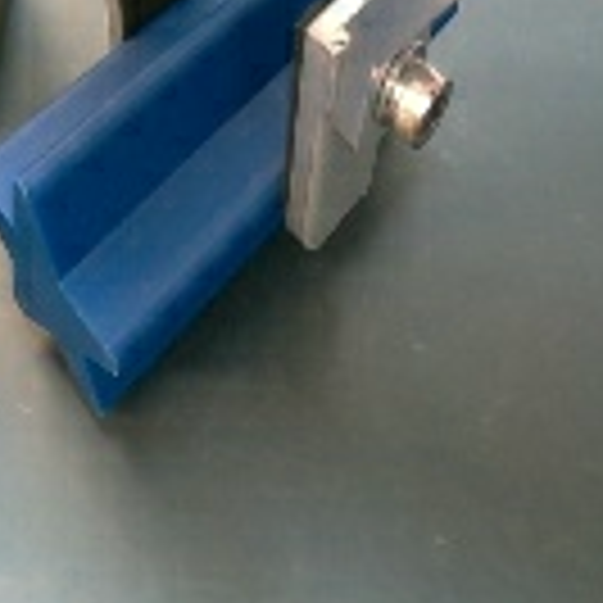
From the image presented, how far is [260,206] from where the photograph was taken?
13.0 cm

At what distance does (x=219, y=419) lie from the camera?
14.6cm

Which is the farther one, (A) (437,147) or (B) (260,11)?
(A) (437,147)

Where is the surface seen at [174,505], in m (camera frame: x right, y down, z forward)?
(-0.025, 0.030, 0.138)

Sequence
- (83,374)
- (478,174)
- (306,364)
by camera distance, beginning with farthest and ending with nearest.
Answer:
(478,174) > (306,364) > (83,374)

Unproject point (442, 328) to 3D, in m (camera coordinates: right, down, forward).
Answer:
(0.030, 0.004, 0.163)

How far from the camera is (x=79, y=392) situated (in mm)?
144

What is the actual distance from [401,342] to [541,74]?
0.080 m

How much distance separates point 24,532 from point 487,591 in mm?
87

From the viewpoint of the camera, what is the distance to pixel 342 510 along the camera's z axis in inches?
5.60

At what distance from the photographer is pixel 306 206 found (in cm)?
12.6

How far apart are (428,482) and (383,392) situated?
1.6 centimetres

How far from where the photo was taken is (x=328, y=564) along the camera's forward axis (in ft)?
0.451

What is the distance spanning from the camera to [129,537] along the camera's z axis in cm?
13.4

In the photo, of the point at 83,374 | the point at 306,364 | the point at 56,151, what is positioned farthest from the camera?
the point at 306,364

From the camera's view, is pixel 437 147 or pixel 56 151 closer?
pixel 56 151

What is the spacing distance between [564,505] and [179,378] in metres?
0.079

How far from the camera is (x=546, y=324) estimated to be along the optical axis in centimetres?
16.6

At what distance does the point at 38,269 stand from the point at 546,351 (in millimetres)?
109

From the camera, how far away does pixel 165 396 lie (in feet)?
0.481

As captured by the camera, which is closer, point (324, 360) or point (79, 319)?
point (79, 319)

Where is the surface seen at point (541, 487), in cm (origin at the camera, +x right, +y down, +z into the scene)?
(4.7, 2.7, 15.0)

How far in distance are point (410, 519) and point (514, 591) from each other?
2.1cm
